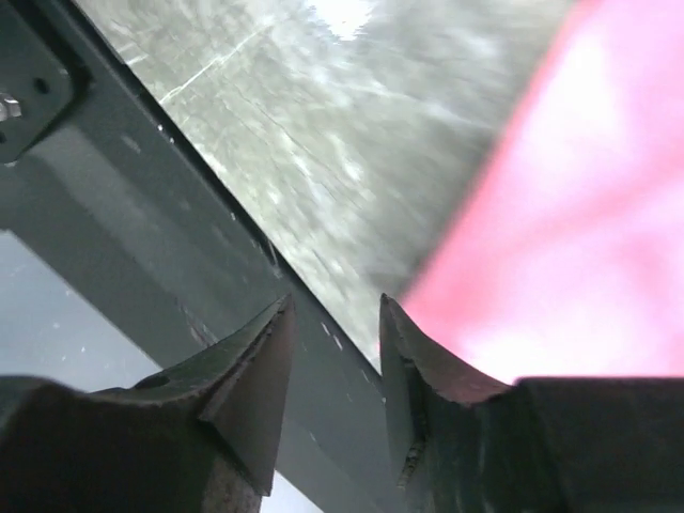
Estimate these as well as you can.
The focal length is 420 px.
Pixel (409,18) is at a depth of 13.6 cm.
The picture puts pixel (666,459) at a depth of 3.0 cm.
The segment joining pixel (21,19) and pixel (409,18) has a length of 14.2 cm.
Judging by eye, pixel (21,19) is 15.4 cm from the camera.
The range from the camera to pixel (24,150) is 18.7 cm.
Of pixel (651,171) and pixel (637,311), the camera is closer to pixel (651,171).
Along the camera's viewing axis, pixel (190,109) is 17.0 cm out.
Measured point to point, pixel (24,150) and pixel (190,109) are 8.5 cm apart.
